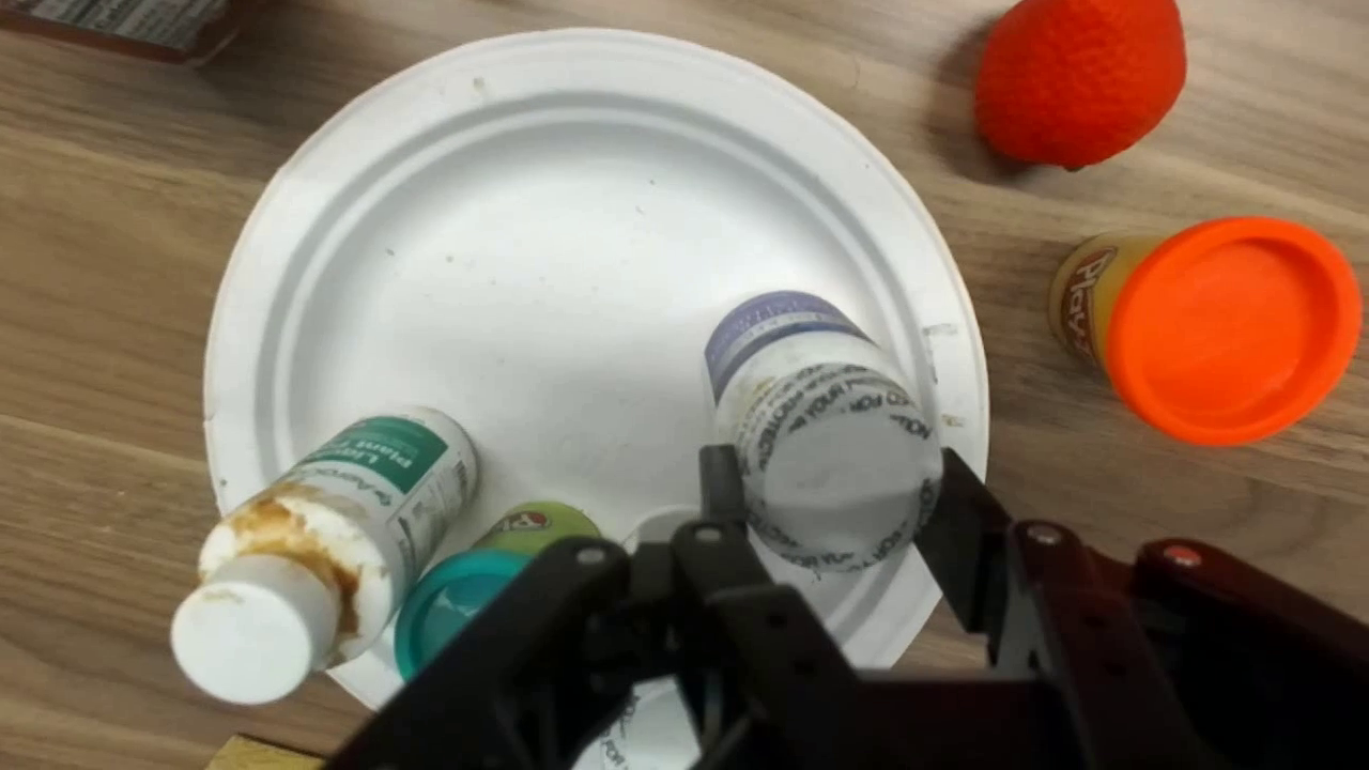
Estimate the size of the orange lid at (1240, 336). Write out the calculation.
Real size ≈ 5.3 cm
Edge pixels: (1153, 248), (1313, 409)
Size in the image = √((1313 - 1153)² + (409 - 248)²) = 227 px
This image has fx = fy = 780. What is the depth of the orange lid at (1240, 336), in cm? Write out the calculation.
Depth = focal length · real size / size in the image = 780 · 5.3 / 227 = 18.2 cm
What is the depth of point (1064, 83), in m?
0.173
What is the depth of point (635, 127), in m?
0.201
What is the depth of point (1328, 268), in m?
0.168
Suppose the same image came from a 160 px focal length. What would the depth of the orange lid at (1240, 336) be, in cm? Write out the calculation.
Depth = focal length · real size / size in the image = 160 · 5.3 / 227 = 3.7 cm
